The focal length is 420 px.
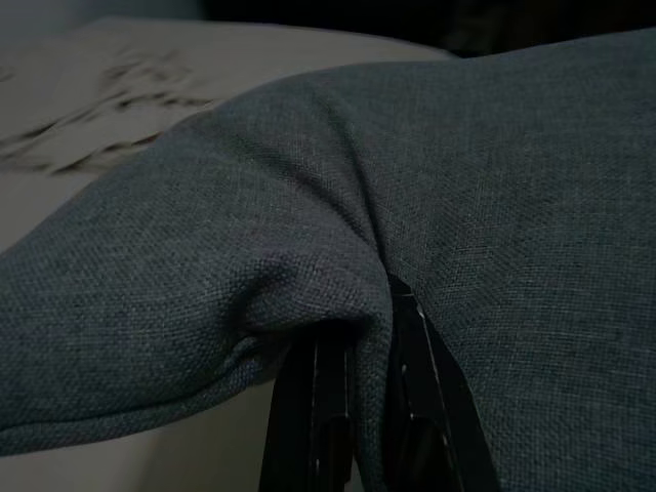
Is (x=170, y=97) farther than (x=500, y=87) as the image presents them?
Yes

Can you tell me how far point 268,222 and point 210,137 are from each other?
0.048m

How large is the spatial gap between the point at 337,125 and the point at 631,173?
79 millimetres

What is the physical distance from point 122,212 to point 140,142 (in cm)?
57.9

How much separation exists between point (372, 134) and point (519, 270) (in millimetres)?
58

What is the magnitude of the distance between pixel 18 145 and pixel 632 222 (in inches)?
29.52

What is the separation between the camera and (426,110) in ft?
0.451

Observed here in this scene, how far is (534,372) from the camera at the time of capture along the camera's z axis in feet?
0.272

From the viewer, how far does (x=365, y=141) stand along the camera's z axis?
124 mm

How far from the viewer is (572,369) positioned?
0.082m

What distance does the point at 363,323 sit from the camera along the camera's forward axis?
0.075 metres

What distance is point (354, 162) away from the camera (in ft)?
0.395

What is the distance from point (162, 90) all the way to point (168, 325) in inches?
28.69

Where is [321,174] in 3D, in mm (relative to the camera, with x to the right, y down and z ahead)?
(-2, -18, 109)

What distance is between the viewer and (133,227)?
8.0cm

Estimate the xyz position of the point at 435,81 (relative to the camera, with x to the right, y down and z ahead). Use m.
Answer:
(0.037, -0.057, 0.146)

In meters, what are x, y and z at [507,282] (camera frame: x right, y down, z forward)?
(0.041, 0.009, 0.097)

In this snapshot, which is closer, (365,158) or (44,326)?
(44,326)

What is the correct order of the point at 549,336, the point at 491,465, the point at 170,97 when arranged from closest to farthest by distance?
the point at 491,465 < the point at 549,336 < the point at 170,97

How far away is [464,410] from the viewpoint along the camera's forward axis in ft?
0.222

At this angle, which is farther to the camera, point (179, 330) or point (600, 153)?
point (600, 153)

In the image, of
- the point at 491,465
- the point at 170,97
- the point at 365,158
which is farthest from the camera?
the point at 170,97

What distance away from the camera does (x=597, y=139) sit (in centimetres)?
11.6
